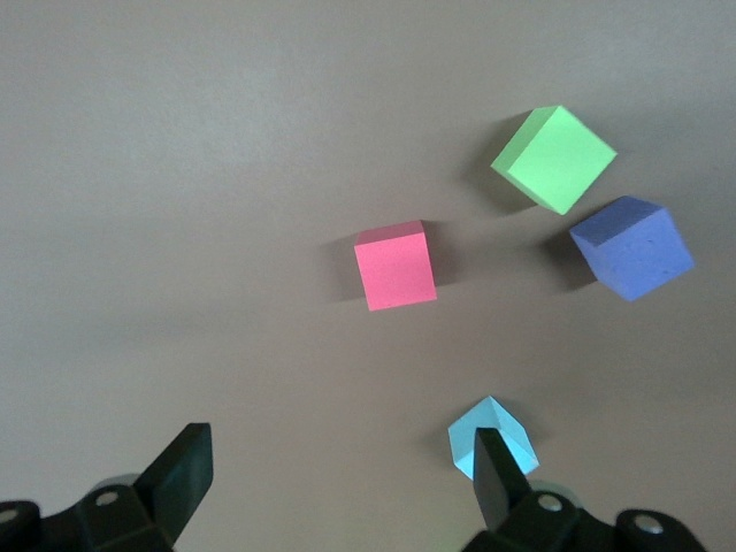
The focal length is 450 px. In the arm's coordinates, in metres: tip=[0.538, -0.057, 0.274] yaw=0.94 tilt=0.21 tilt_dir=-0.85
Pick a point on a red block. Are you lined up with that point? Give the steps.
Red block: pixel (395, 266)
Where the gripper would land: (371, 278)
Offset right in the picture ≈ 0.020 m
Offset up in the picture ≈ 0.011 m
Picture right, in the arm's axes = (cos(yaw), sin(yaw)) = (cos(0.94), sin(0.94)) = (0.590, 0.808)
Picture up, in the arm's axes = (-sin(yaw), cos(yaw)) = (-0.808, 0.590)
Move = offset right × picture right + offset up × picture up = 0.020 × (0.590, 0.808) + 0.011 × (-0.808, 0.590) = (0.003, 0.023) m
Goal = tip + move = (0.538, -0.057) + (0.003, 0.023) = (0.541, -0.034) m
Distance to move = √(0.003² + 0.023²) = 0.023 m
Lined up (within 0.02 m)? 0.023 ≥ 0.02, so no
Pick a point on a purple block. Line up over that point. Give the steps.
Purple block: pixel (634, 247)
Where the gripper would land: (371, 278)
Offset right in the picture ≈ 0.218 m
Offset up in the picture ≈ 0.025 m
Picture right, in the arm's axes = (cos(yaw), sin(yaw)) = (cos(0.94), sin(0.94)) = (0.590, 0.808)
Picture up, in the arm's axes = (-sin(yaw), cos(yaw)) = (-0.808, 0.590)
Move = offset right × picture right + offset up × picture up = 0.218 × (0.590, 0.808) + 0.025 × (-0.808, 0.590) = (0.108, 0.191) m
Goal = tip + move = (0.538, -0.057) + (0.108, 0.191) = (0.646, 0.134) m
Distance to move = √(0.108² + 0.191²) = 0.219 m
Lined up already (within 0.02 m)? 0.219 ≥ 0.02, so no
